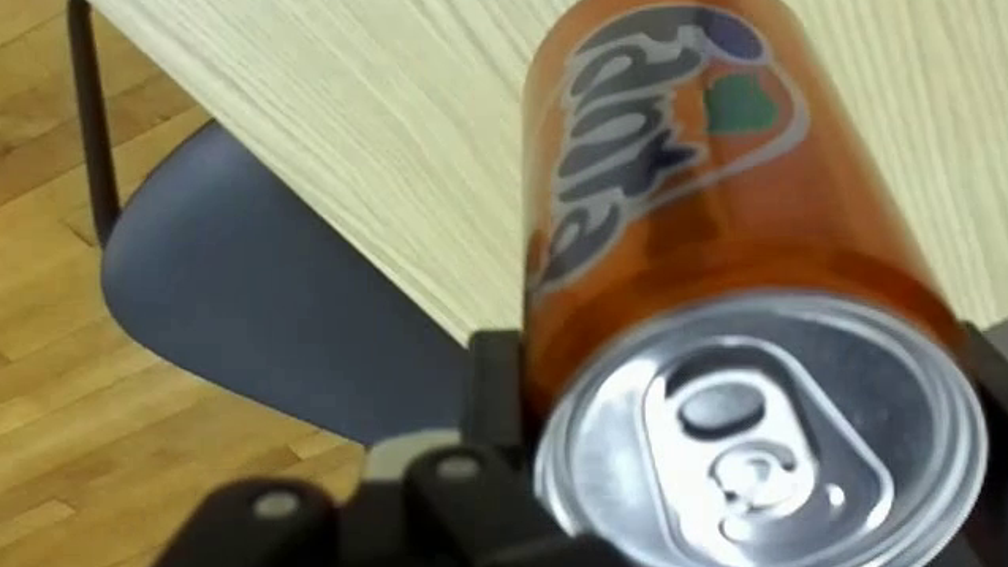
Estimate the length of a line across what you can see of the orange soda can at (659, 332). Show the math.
Real span ~ 5.3 cm
Edges: (527, 403), (894, 209)
Apparent span = sqrt((894 - 527)**2 + (403 - 209)**2) = 415 px
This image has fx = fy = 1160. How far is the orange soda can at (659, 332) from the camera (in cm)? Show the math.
Depth = focal length * real span / apparent span = 1160 * 5.3 / 415 = 14.8 cm
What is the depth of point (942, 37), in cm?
51.3
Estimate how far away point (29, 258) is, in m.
1.461
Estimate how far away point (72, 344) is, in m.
1.591
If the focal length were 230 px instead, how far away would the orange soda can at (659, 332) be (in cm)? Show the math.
Depth = focal length * real span / apparent span = 230 * 5.3 / 415 = 2.9 cm
